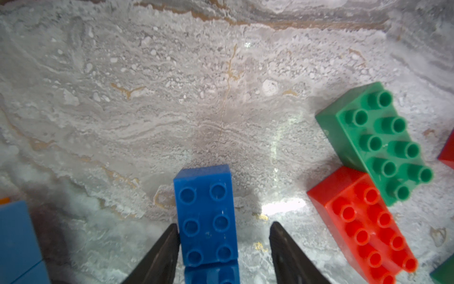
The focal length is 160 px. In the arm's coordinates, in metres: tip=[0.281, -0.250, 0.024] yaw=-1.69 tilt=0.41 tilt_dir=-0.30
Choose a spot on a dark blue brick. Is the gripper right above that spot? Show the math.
Dark blue brick: pixel (206, 216)
Spot straight below the gripper: (225, 229)
Error right in the image ≈ -0.012 m
Error up in the image ≈ 0.013 m
Image right, in the arm's axes = (cos(yaw), sin(yaw)) = (cos(-1.69), sin(-1.69)) = (-0.119, -0.993)
Image up, in the arm's axes = (-sin(yaw), cos(yaw)) = (0.993, -0.119)
Move = error right × image right + error up × image up = -0.012 × (-0.119, -0.993) + 0.013 × (0.993, -0.119) = (0.014, 0.010) m
New position = tip + move = (0.281, -0.250) + (0.014, 0.010) = (0.295, -0.240) m
Length of the move = √(0.014² + 0.010²) = 0.017 m
Lined up (within 0.02 m)? 0.017 < 0.02, so yes
